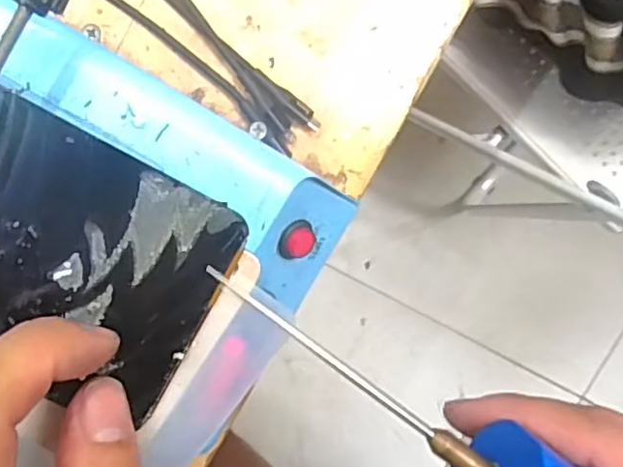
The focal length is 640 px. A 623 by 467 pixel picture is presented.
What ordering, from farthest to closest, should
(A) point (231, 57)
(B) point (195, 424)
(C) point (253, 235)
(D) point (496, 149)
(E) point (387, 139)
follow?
(D) point (496, 149)
(E) point (387, 139)
(A) point (231, 57)
(C) point (253, 235)
(B) point (195, 424)

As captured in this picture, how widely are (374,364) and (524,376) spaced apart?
0.268 m

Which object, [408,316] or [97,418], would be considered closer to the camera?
[97,418]

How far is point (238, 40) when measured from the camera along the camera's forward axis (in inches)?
11.65

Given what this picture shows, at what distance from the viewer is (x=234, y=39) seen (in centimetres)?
29.5

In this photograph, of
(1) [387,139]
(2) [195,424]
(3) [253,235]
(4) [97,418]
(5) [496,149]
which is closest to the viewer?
(4) [97,418]

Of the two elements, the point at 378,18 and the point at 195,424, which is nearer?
the point at 195,424

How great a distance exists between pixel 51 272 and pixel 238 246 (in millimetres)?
52

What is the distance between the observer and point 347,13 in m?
0.306

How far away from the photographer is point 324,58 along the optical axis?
0.309 metres

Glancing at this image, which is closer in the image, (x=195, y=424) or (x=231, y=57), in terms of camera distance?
(x=195, y=424)

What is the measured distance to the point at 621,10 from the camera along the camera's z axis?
0.461 m

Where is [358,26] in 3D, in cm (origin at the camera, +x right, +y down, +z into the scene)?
(2.2, -10.0, 30.9)

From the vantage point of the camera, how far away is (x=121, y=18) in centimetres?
28.3

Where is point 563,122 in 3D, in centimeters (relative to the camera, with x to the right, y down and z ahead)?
(23.9, -11.0, 65.8)

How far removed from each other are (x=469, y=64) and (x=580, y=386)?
2.593 ft

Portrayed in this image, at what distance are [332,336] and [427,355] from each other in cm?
16.5

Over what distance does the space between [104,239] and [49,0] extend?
0.227 feet

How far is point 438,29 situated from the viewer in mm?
317

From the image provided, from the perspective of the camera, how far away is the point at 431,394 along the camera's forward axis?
1168mm

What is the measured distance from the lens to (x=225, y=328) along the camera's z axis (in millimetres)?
185

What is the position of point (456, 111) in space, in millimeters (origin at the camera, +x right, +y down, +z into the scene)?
(203, -178, 952)
